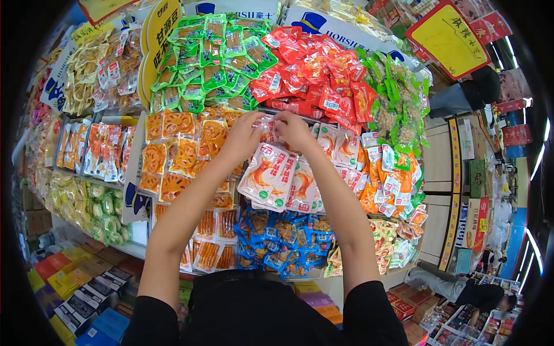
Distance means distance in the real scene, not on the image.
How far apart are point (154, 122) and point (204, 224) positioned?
324 millimetres

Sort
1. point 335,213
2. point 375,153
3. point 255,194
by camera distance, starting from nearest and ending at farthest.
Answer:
point 335,213 → point 255,194 → point 375,153

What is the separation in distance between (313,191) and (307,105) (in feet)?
0.727

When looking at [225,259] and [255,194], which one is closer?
[255,194]

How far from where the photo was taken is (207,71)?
350 millimetres

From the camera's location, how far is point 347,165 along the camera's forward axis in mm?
473

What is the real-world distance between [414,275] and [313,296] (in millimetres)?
1838

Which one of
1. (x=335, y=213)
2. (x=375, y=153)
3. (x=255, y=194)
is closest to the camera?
(x=335, y=213)

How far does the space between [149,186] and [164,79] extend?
275mm

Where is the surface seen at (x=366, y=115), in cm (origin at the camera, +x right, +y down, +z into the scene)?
(23.0, -18.1, 43.5)

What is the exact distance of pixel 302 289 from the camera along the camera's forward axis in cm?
119.8

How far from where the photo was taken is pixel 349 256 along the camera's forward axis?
0.987ft

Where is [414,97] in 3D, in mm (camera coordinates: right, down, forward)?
(454, -287, 441)

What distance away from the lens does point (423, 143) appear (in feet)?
1.577

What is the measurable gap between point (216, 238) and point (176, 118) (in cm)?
35.6

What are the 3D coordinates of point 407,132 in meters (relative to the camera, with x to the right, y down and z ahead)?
(0.373, -0.145, 0.426)

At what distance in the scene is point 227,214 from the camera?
498mm

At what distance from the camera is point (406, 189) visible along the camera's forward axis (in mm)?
482

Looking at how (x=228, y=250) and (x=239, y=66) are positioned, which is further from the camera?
(x=228, y=250)

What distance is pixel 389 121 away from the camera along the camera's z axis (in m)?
0.434

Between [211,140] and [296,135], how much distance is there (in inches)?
7.56

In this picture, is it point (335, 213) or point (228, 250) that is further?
point (228, 250)

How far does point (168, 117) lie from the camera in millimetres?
339
